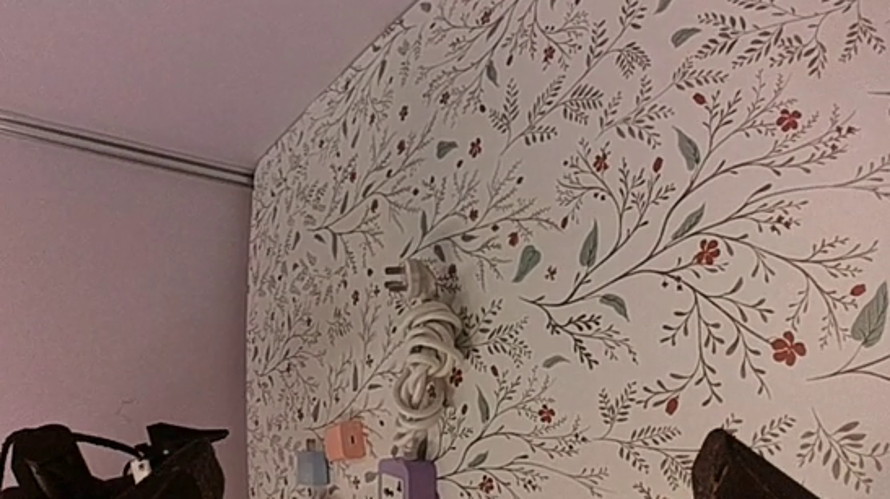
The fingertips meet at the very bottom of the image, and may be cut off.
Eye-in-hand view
(1) Determine the axial distance between the fingertips and the purple power strip. (Unit: millimeters) Format: JSON
Solution: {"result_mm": 224}
(2) How far above or below the gripper's pointing line does the purple power strip sit in the in-hand camera, in millimeters? Format: JSON Count down as positive.
Solution: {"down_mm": 319}
(3) My fingers vs the purple power strip: how far apart, left to right, in millimeters? Format: JSON Use signs: + is left.
Solution: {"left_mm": 38}
